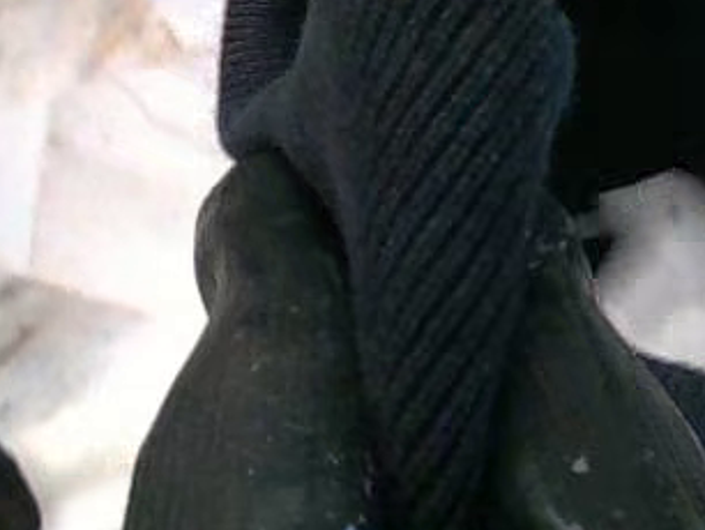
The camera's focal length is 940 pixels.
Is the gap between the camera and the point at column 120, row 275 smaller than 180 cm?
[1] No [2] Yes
2
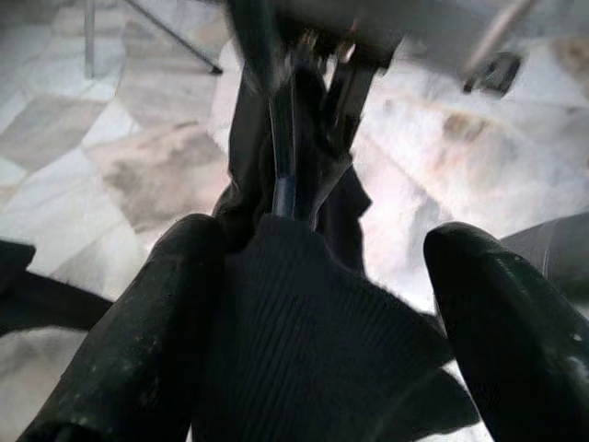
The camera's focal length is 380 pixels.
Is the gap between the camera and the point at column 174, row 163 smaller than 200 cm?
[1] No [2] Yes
2
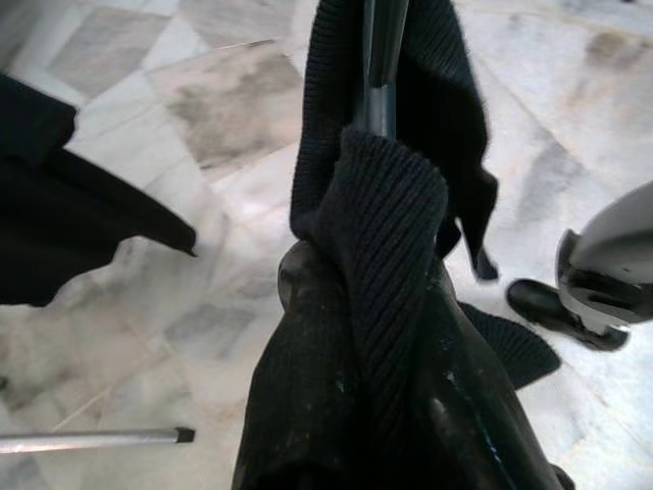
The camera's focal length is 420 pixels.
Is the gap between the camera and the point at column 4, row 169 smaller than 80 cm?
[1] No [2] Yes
2
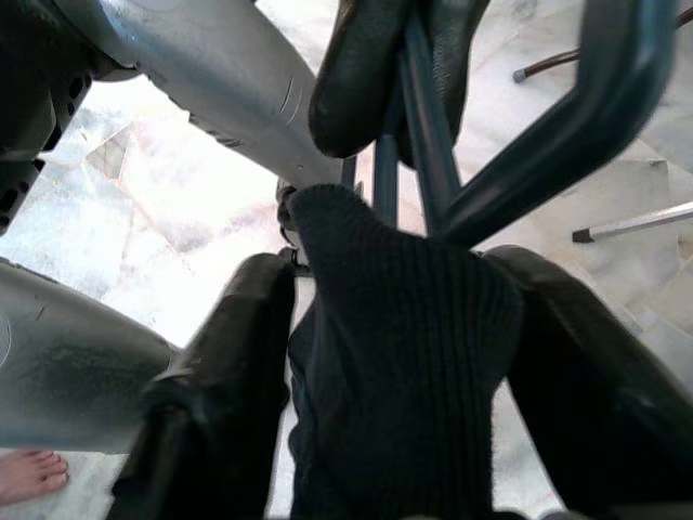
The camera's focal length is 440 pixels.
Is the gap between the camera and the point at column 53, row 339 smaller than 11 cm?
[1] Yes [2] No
2
